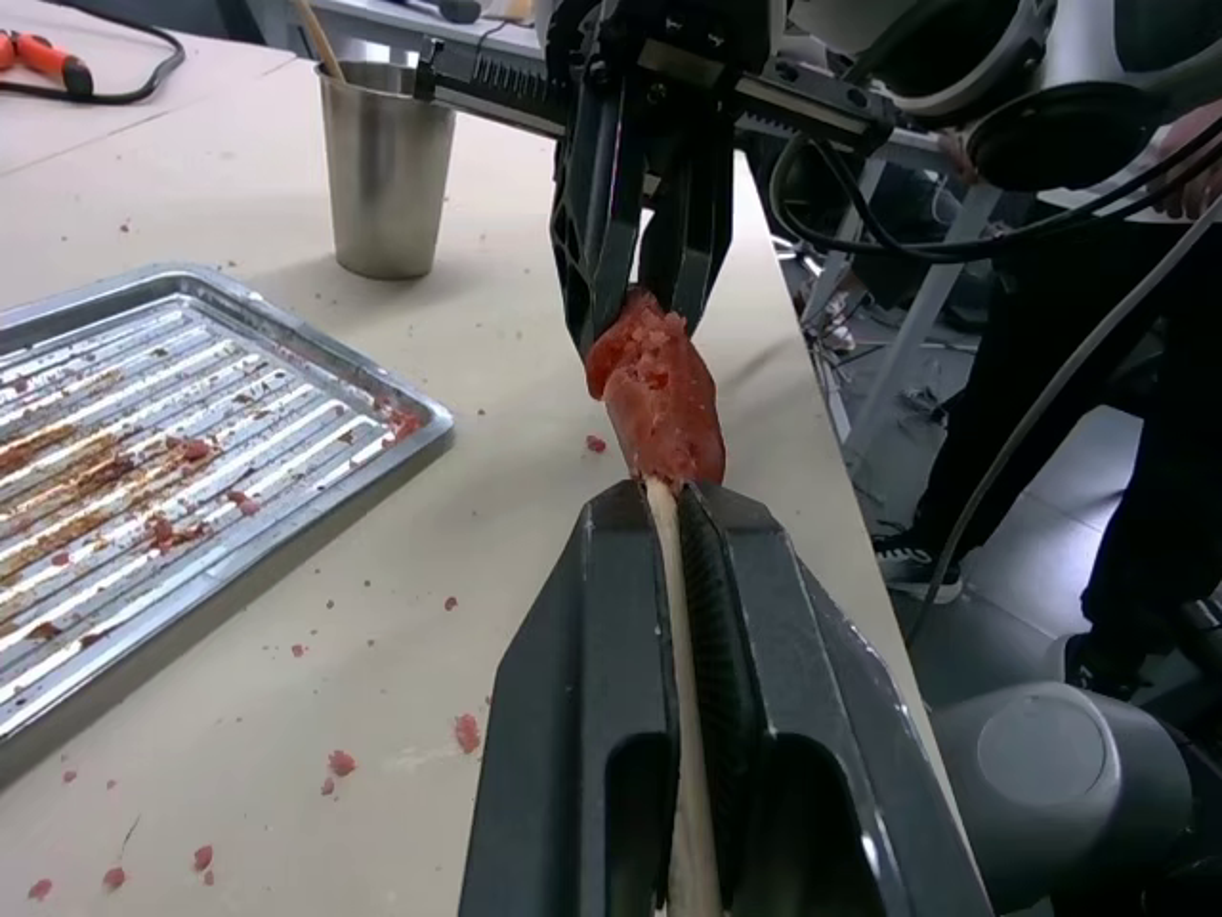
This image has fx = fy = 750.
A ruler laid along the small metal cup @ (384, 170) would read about 4 inches.
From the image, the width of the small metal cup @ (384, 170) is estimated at 2 inches.
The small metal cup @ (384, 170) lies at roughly 13 inches from the camera.
